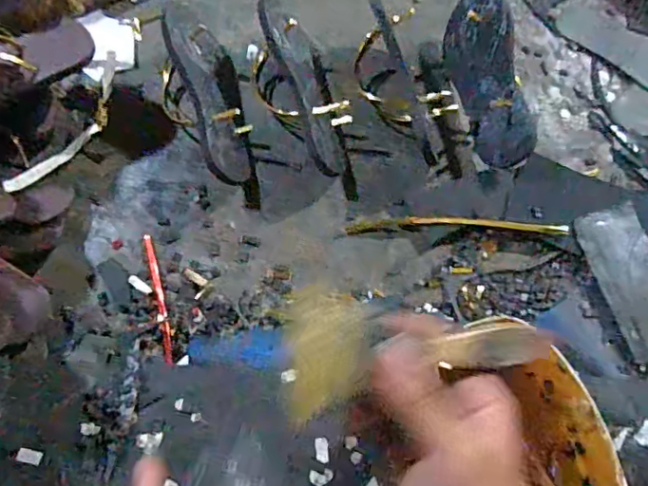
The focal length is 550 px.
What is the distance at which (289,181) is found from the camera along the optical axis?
667mm

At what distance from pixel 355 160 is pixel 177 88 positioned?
245 mm

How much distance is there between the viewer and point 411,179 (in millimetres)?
670

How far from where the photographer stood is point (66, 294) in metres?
0.604

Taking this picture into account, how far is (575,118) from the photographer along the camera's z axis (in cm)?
70.3

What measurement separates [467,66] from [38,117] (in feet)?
1.719

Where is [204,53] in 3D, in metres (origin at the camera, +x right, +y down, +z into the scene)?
(-0.147, -0.233, 0.672)

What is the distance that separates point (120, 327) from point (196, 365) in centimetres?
9.8

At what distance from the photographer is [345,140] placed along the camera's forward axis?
0.680 m

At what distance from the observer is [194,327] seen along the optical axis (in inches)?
24.08

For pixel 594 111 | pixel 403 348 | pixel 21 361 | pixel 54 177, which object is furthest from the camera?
pixel 594 111

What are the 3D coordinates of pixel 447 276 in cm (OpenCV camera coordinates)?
(14.4, 3.9, 63.5)

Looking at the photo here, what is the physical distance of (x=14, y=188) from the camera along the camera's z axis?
0.607 meters

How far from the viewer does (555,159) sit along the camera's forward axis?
67.9 cm

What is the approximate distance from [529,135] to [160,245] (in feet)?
1.556

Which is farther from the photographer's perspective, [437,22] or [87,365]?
[437,22]

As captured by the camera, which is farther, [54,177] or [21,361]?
[54,177]

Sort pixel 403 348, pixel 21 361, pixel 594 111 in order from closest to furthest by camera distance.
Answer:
pixel 403 348 < pixel 21 361 < pixel 594 111

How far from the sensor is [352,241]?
0.647m

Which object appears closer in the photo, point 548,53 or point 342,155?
point 342,155

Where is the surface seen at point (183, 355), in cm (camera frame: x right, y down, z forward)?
(-15.3, 12.3, 59.5)

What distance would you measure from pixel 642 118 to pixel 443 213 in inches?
12.06

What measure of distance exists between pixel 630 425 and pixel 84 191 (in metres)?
0.650
